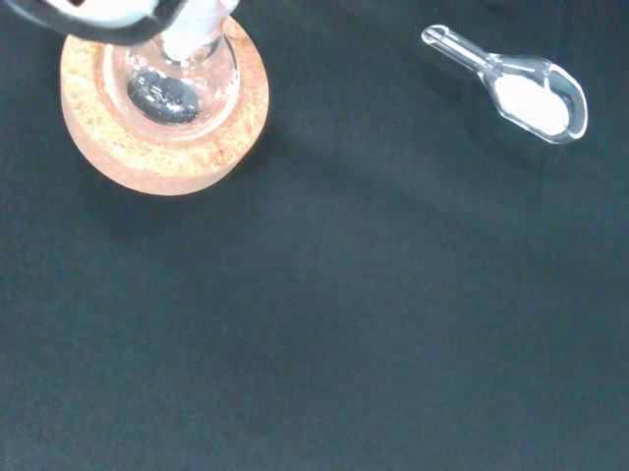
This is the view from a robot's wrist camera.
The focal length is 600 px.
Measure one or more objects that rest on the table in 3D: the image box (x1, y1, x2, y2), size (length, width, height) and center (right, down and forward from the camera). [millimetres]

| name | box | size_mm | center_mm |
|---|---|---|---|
| glass weighing funnel | [422, 25, 588, 144] | [106, 31, 21] | [105, -85, 328] |

